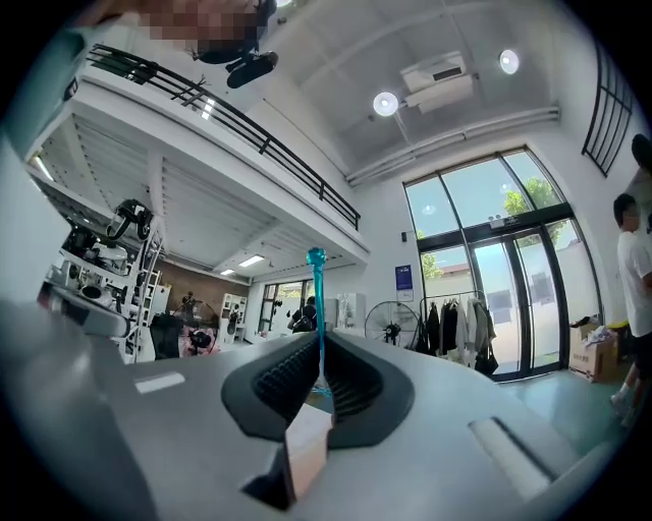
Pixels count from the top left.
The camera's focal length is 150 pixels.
### which is nearer, the spot at x=428, y=347 or the spot at x=346, y=181
spot at x=428, y=347

### which is nearer, the spot at x=333, y=303 or the spot at x=428, y=333
spot at x=428, y=333

### which is nearer, the spot at x=280, y=156 or the spot at x=389, y=218
spot at x=280, y=156

### Is the spot at x=442, y=315 more than 1.2 m from where the picture was taken?
yes

